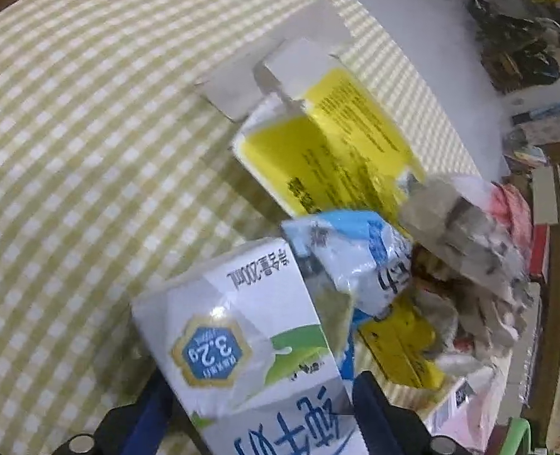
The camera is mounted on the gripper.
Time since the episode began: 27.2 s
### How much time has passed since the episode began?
27.2 s

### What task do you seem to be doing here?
You seem to be picking up or putting down a white carton next to a pile of used packaging.

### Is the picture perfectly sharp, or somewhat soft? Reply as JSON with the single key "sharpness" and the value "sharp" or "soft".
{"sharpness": "soft"}

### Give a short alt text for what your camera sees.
Gripper at a white carton beside crumpled packaging

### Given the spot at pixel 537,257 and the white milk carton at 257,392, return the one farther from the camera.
spot at pixel 537,257

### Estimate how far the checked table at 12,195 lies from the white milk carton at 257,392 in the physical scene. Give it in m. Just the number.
0.105

